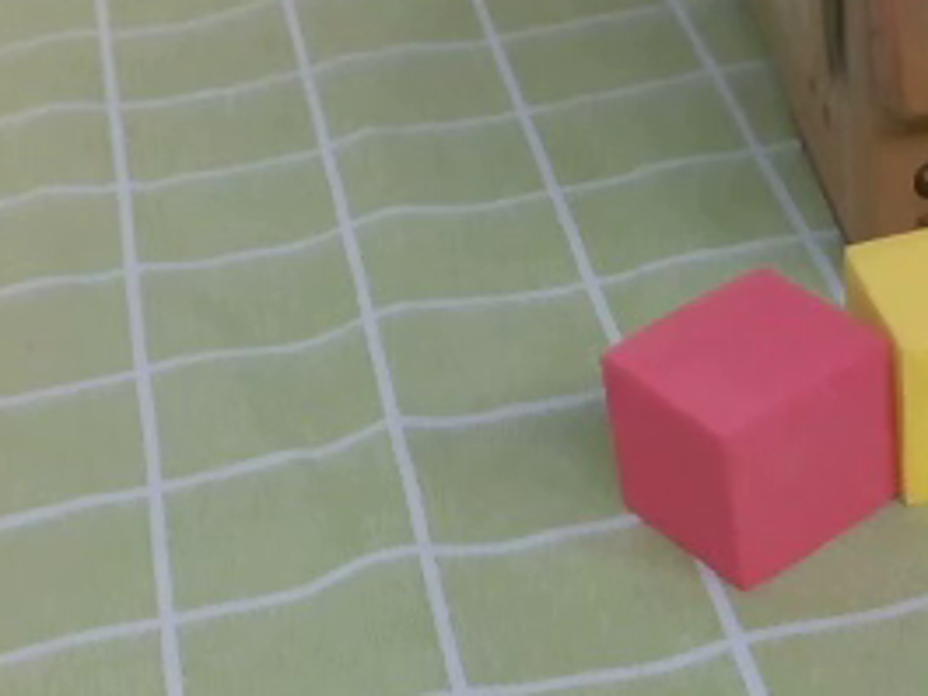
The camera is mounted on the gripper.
### What's the minimum gripper opening that fits around the red cube at (x=751, y=403)? [cm] Roughly is fine. Just the number.
6

### How far away does the red cube at (x=751, y=403) sit from the point where this was shot? [cm] Roughly is fine. Just the number.
36

